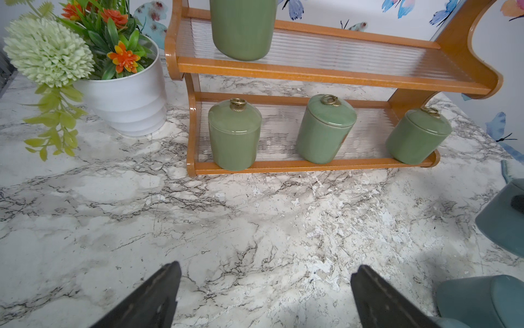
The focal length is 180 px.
**Question:** If we cropped this photo down to only its right half, would the flower pot at <128, 100> still be in it?
**Answer:** no

**Question:** With zero at the image's left edge, would a horizontal ruler reading at the end green canister at <423, 129> exceed one at the sage green canister at <233, 116>?
**Answer:** yes

**Question:** To carry the end green canister at <423, 129> over to the sage green canister at <233, 116>, should the arm head toward the right side of the frame?
**Answer:** no

**Question:** Would it be wrong to say the flower pot at <128, 100> is in the left half of the picture?
**Answer:** no

